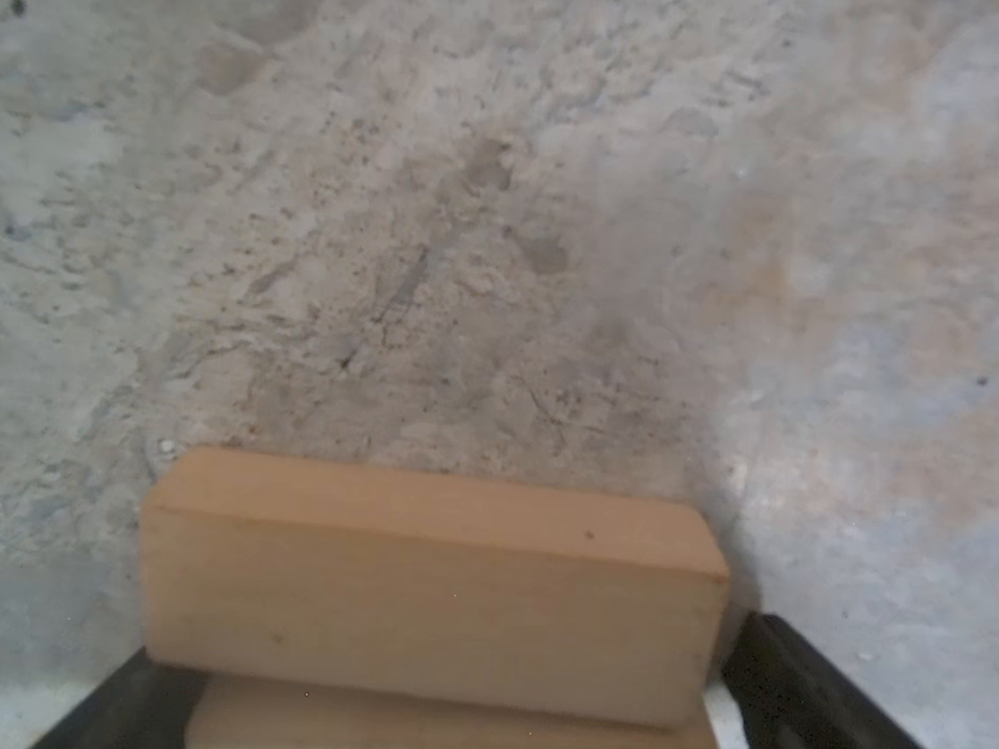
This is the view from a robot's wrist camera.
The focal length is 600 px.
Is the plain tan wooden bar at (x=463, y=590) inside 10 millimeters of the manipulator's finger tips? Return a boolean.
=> False
